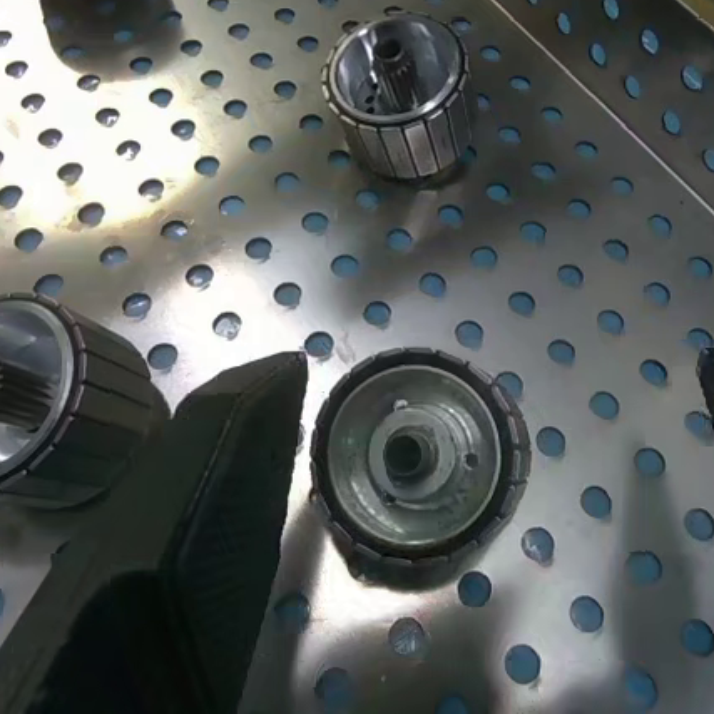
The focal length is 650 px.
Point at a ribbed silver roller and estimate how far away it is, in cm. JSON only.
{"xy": [395, 82], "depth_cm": 14.9}
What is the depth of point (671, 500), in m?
0.128
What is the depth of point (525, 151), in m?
0.170
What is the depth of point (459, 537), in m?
0.106
